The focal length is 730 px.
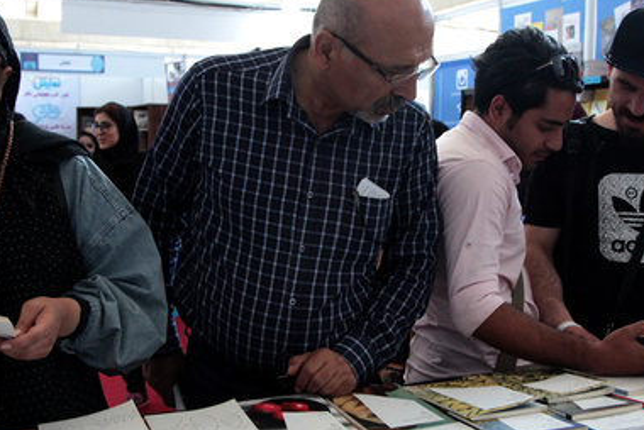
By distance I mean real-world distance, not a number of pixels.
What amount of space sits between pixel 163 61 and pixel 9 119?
1065cm

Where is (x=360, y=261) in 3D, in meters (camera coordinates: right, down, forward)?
(0.10, 0.12, 1.86)

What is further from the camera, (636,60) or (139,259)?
(636,60)

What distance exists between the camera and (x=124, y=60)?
11447 millimetres

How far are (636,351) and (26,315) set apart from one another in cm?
148

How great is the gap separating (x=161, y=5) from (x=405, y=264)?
6.27 meters

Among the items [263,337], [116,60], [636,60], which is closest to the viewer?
[263,337]

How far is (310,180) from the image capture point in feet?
5.93

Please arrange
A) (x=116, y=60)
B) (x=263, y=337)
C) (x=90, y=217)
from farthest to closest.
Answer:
1. (x=116, y=60)
2. (x=263, y=337)
3. (x=90, y=217)

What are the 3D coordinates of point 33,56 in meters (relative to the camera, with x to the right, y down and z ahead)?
(-4.54, -2.48, 11.47)

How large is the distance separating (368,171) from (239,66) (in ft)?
1.40

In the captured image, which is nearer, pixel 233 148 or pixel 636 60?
pixel 233 148

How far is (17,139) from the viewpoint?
148 centimetres

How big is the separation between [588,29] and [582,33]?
63mm

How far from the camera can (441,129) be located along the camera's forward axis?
4.73 m

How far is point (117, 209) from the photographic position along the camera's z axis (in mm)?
1512

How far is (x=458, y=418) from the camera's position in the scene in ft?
5.07

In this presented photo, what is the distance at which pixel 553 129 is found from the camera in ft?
6.93

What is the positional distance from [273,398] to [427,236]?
607mm

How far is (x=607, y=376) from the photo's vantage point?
6.28 feet

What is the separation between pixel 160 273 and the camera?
153 centimetres

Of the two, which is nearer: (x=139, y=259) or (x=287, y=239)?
(x=139, y=259)

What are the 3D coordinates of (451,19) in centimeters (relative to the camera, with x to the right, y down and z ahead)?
(155, -233, 892)
